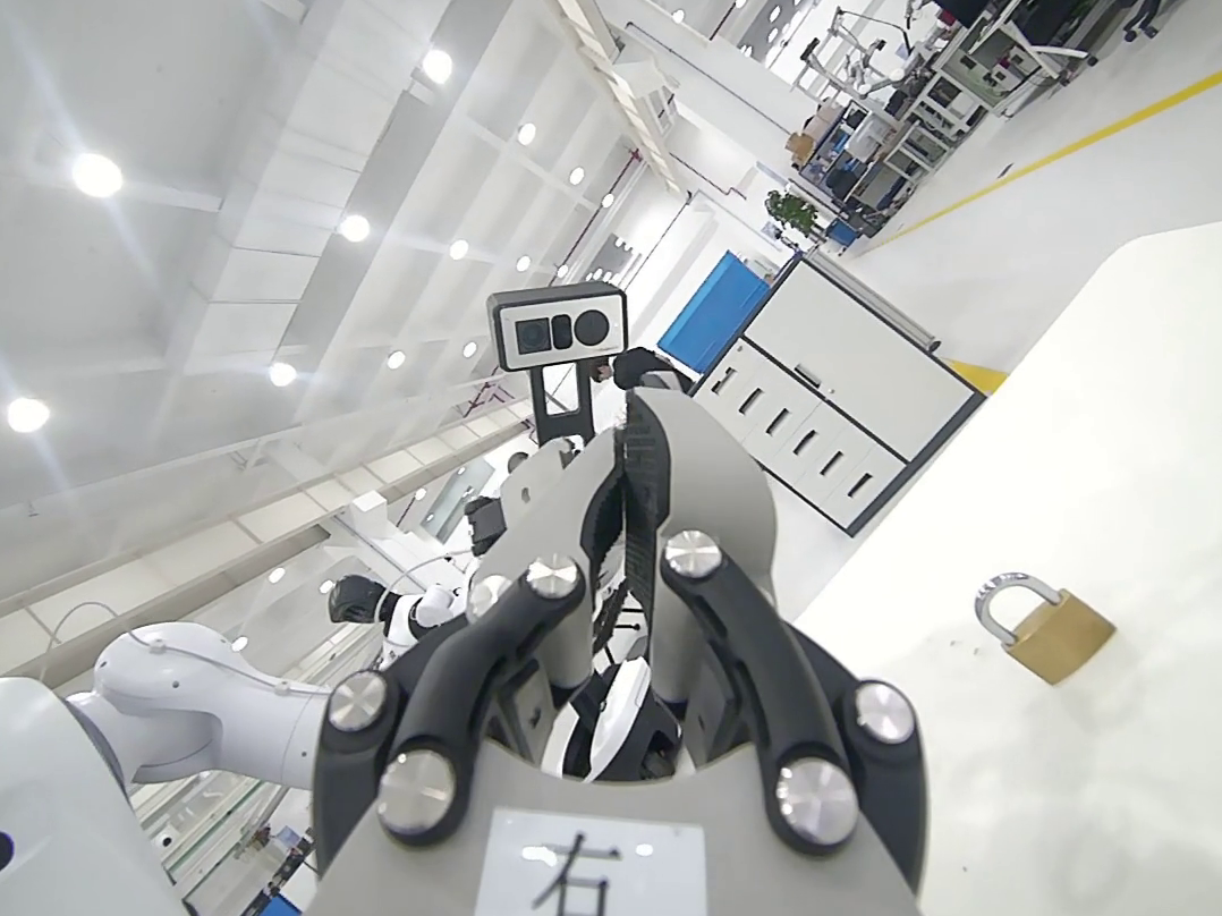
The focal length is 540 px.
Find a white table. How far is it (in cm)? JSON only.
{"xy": [1169, 816], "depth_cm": 18.2}
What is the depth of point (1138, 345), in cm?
36.2
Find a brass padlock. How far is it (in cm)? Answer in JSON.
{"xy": [1052, 634], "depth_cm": 26.2}
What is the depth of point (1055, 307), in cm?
204.6
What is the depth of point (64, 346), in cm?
272.8
